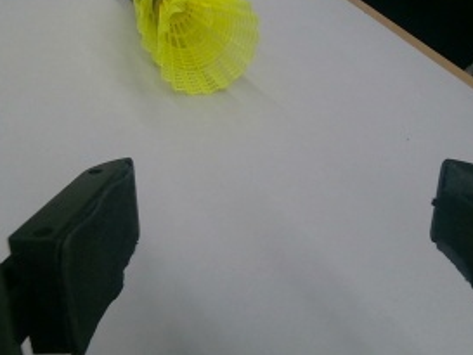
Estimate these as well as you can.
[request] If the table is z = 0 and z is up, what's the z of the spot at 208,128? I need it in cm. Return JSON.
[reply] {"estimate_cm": 0.0}
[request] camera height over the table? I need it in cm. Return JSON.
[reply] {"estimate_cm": 14.3}
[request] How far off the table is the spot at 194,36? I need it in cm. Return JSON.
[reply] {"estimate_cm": 2.3}
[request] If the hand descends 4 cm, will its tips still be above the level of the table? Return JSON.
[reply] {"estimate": true}
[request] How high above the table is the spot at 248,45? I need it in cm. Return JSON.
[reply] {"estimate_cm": 3.2}
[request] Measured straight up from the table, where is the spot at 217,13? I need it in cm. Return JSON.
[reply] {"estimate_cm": 4.2}
